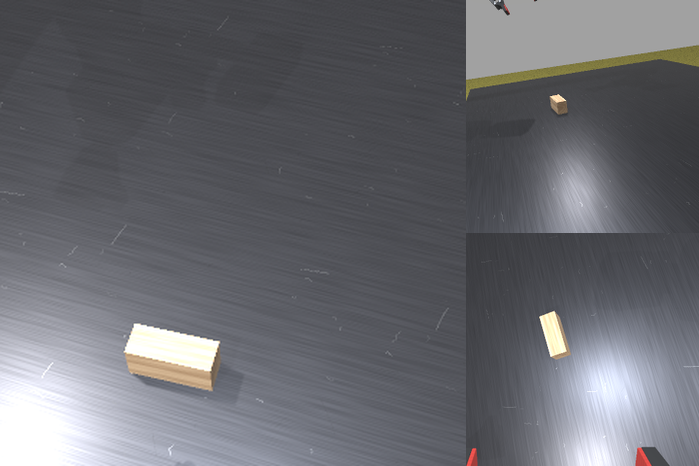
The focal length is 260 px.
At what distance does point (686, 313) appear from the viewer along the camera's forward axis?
0.40 m

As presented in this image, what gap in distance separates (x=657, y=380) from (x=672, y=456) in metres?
0.10

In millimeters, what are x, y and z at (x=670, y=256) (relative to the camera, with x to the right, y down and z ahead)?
(131, -141, 414)

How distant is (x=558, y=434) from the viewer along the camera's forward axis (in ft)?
1.30

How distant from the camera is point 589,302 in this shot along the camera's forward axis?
0.42 m

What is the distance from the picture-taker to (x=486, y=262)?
47.1 cm

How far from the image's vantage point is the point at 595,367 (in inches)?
15.91

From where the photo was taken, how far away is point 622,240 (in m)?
0.43

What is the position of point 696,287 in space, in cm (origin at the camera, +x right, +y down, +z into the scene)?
(16.0, -8.9, 40.0)

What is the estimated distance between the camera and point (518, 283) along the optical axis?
0.45 m

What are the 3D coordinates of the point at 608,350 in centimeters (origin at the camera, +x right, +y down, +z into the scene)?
(3.8, 0.1, 40.5)

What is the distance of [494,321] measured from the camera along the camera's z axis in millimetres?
447

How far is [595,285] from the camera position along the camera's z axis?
1.398 ft
